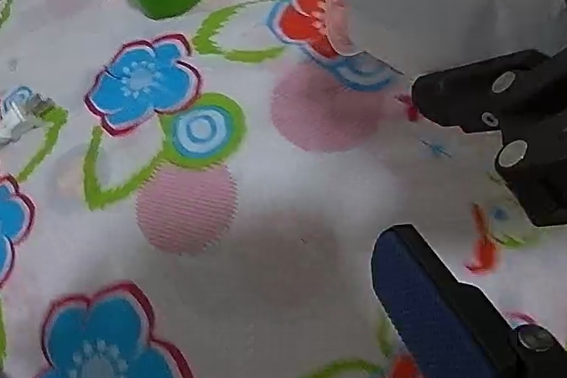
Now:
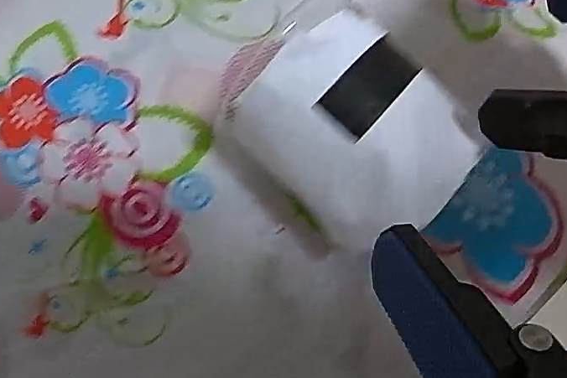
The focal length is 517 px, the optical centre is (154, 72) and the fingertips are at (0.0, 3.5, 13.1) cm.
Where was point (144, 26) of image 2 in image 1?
[517, 244]
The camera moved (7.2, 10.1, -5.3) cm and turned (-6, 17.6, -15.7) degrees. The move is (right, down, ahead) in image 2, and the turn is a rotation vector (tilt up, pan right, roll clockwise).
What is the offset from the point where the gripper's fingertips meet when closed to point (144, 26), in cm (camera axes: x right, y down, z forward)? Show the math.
In image 1: (517, 244)
Lens distortion: too large to triangulate
Depth ≈ 25.4 cm
Right of the camera = (x − centre x) × depth / focal length = (144 − 154) × 25.4 / 517 = -0.5 cm
Down from the camera = (y − centre y) × depth / focal length = (26 − 72) × 25.4 / 517 = -2.3 cm
From the fingertips = (right, down, depth) − fingertips = (-0.5, -2.3, 25.4) − (0.0, 3.5, 13.1) = (-0.5, -5.8, 12.3) cm
Between the fingers? no
